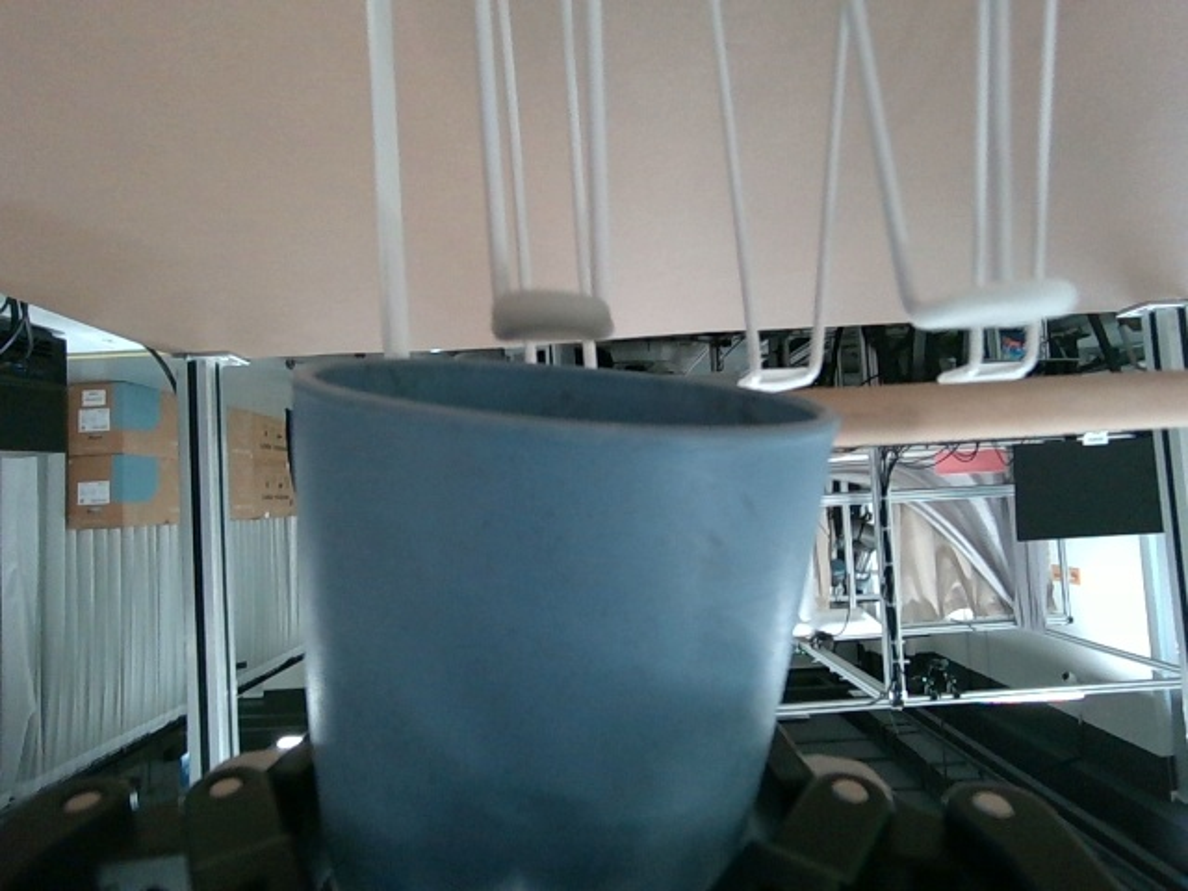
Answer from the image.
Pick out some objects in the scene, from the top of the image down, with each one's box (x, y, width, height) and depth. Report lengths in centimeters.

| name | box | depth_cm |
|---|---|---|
| white wire rack | [368, 0, 709, 392] | 11.8 |
| black monitor | [0, 323, 67, 130] | 70.7 |

